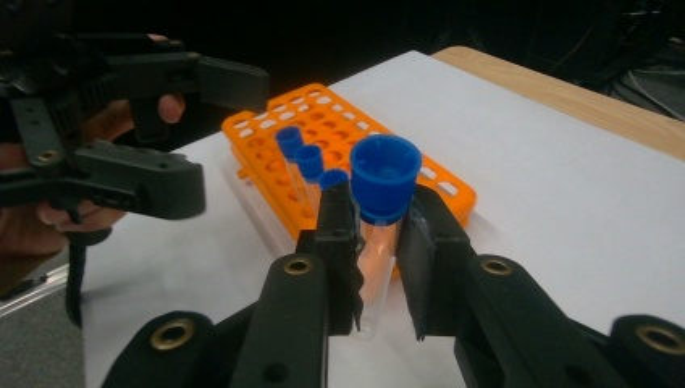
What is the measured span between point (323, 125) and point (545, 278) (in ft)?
0.756

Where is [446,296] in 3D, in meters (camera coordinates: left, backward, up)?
(-0.022, -0.074, -0.022)

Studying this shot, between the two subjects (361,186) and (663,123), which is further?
(663,123)

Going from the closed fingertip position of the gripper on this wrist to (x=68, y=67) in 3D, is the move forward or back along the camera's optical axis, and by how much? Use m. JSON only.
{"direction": "forward", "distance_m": 0.044}

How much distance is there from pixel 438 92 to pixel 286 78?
765 millimetres

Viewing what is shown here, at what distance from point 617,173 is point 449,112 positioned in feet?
0.579

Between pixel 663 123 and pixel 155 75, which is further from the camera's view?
pixel 663 123

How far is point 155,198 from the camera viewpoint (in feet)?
0.391

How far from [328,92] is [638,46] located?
67.64 inches

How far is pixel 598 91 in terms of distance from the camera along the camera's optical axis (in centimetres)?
141.6

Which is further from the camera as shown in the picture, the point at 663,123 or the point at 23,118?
the point at 663,123

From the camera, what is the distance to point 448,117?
0.410 meters

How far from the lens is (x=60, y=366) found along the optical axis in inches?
38.59

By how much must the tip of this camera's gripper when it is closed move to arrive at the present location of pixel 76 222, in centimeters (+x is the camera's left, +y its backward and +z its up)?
(11.6, -2.9, -0.5)

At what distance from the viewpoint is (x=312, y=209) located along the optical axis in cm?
23.6

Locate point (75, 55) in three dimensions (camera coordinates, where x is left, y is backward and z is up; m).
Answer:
(0.125, -0.164, 0.065)

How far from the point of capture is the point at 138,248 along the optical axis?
324mm

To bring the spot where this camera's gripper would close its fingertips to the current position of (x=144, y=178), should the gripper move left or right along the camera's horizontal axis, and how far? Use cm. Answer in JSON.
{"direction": "left", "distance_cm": 7.3}

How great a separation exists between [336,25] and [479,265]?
1.243 metres

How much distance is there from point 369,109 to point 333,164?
16.9cm

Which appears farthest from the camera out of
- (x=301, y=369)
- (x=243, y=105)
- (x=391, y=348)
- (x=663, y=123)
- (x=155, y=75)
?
(x=663, y=123)

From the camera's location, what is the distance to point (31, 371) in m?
0.977

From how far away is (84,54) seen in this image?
166mm

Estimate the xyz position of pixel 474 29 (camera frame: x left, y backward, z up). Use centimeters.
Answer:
(-52.6, -138.8, 65.0)

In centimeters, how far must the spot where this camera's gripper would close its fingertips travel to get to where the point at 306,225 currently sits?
14.5

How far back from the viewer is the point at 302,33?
109.0cm

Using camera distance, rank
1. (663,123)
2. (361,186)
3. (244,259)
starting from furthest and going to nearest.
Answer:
(663,123), (244,259), (361,186)
